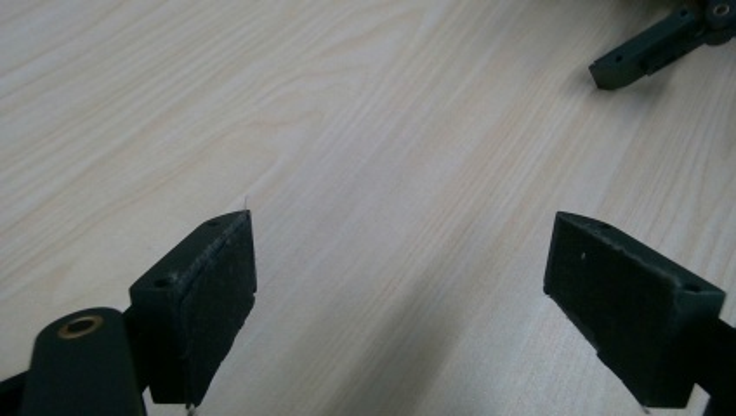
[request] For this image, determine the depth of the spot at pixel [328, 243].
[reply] Looks like 15.0 cm.
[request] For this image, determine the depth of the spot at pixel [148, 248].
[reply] Looks like 14.6 cm.
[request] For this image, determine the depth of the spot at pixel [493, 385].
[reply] Looks like 12.9 cm.
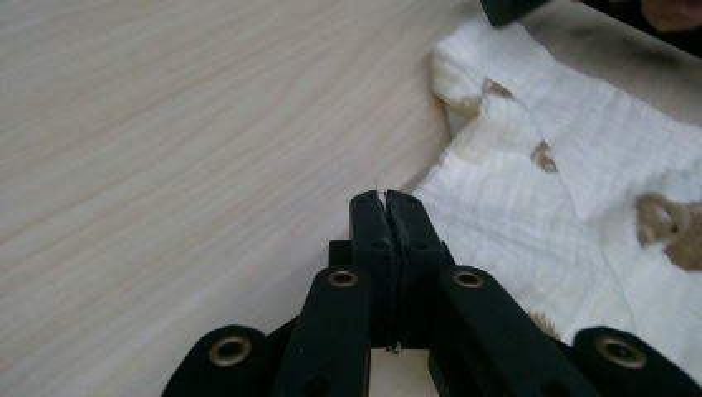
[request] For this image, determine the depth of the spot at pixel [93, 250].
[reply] Looks like 15.6 cm.
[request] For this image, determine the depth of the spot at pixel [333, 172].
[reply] Looks like 18.9 cm.
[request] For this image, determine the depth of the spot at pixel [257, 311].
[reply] Looks like 14.8 cm.
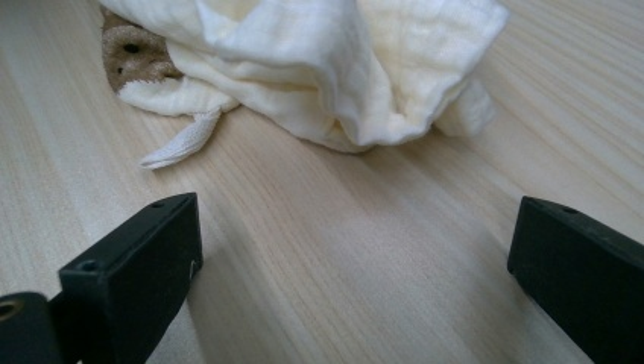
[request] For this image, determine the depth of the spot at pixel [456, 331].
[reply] Looks like 9.0 cm.
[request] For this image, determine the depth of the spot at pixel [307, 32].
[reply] Looks like 7.2 cm.
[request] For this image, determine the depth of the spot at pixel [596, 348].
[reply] Looks like 6.2 cm.
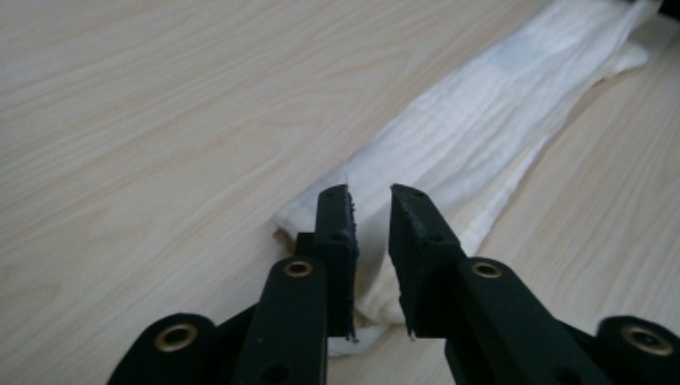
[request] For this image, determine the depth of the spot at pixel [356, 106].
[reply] Looks like 21.4 cm.
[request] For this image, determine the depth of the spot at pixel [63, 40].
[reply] Looks like 23.1 cm.
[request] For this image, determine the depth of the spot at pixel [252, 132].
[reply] Looks like 19.7 cm.
